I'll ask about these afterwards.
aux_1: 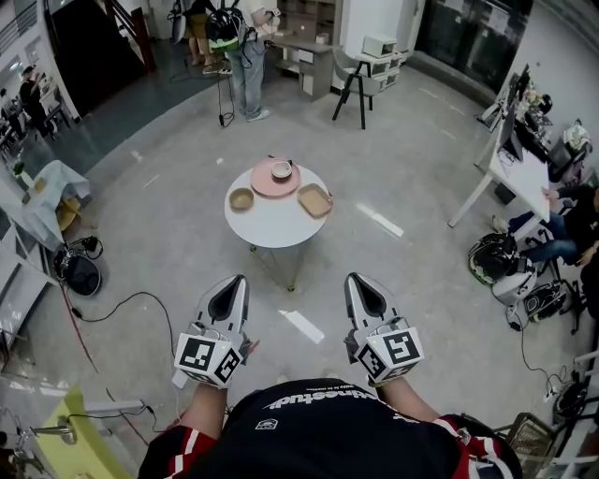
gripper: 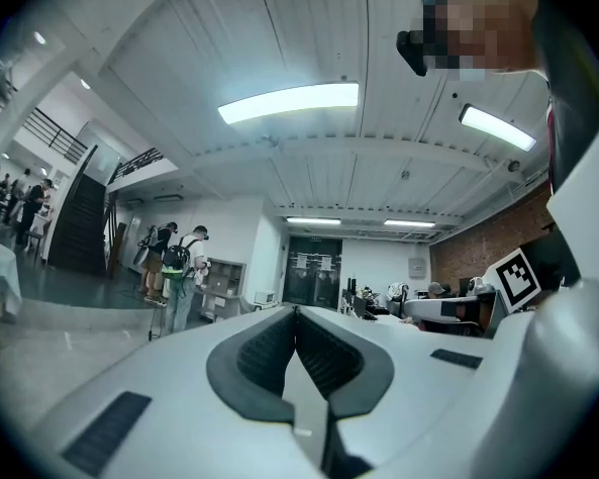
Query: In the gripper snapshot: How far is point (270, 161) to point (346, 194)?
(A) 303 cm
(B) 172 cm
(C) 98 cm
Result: (B)
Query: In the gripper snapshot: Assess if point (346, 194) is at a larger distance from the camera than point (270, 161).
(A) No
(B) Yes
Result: (B)
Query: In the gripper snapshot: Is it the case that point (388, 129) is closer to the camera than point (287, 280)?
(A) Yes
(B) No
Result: (A)
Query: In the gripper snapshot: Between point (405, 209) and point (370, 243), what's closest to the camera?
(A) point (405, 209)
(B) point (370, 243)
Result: (A)
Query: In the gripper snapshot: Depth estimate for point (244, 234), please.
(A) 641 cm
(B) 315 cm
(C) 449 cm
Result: (B)
